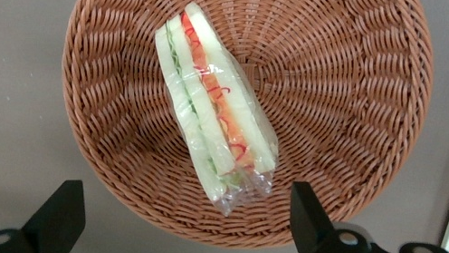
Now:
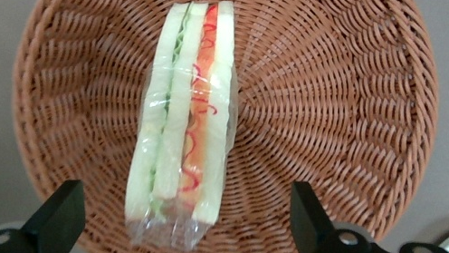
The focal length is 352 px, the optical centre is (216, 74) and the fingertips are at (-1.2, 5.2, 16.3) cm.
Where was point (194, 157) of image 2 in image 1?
[231, 132]
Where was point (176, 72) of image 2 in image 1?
[185, 81]
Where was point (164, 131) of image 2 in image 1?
[201, 127]
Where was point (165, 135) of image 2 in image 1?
[203, 129]
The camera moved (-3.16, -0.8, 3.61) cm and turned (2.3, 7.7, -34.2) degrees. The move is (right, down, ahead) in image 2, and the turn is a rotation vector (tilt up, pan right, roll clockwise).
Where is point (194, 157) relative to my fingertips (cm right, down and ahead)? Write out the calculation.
Same point in image 1: (231, 132)
Lens distortion: small
With the camera's turn undone = (231, 132) rotated by (-2.3, -7.7, 34.2) degrees = (146, 131)
Parallax in x = 146 - 194 = -48 px
Pixels from centre = 146 - 216 = -70 px
Depth = (focal length · move right - pixels from centre · move ahead) / parallax = (352 · (-3.16) - (-70) · 3.61) / (-48) = (-1112.32 - (-252.7)) / (-48) = -859.62 / (-48) = 17.9 cm
Right of the camera = (x - centre x) · depth / focal length = (194 - 216) · 17.9 / 352 = -1.1 cm
Down from the camera = (y - centre y) · depth / focal length = (157 - 74) · 17.9 / 352 = 4.2 cm
From the fingertips = (right, down, depth) - fingertips = (-1.1, 4.2, 17.9) - (-1.2, 5.2, 16.3) = (0.1, -1.0, 1.6) cm
If I closed now, would that point be between the fingertips? no
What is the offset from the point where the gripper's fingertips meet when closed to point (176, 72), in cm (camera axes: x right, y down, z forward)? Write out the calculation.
Same point in image 1: (185, 81)
Lens distortion: small
With the camera's turn undone = (185, 81) rotated by (-2.3, -7.7, 34.2) degrees = (137, 62)
Parallax in x = 137 - 176 = -39 px
Pixels from centre = 137 - 216 = -79 px
Depth = (focal length · move right - pixels from centre · move ahead) / parallax = (352 · (-3.16) - (-79) · 3.61) / (-39) = (-1112.32 - (-285.19)) / (-39) = -827.13 / (-39) = 21.2 cm
Right of the camera = (x - centre x) · depth / focal length = (176 - 216) · 21.2 / 352 = -2.4 cm
Down from the camera = (y - centre y) · depth / focal length = (72 - 74) · 21.2 / 352 = -0.1 cm
From the fingertips = (right, down, depth) - fingertips = (-2.4, -0.1, 21.2) - (-1.2, 5.2, 16.3) = (-1.2, -5.3, 4.9) cm
If I closed now, would that point be between the fingertips? no
